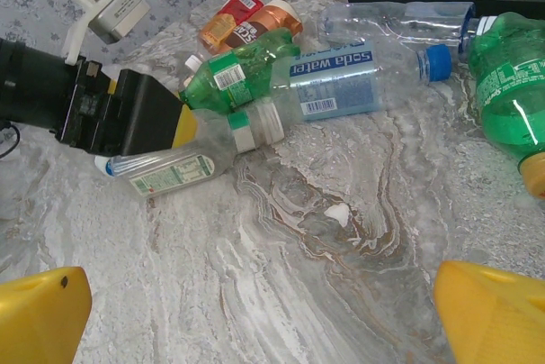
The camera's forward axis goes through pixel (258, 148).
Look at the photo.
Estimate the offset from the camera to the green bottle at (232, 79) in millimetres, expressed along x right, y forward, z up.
(-28, 379, 74)
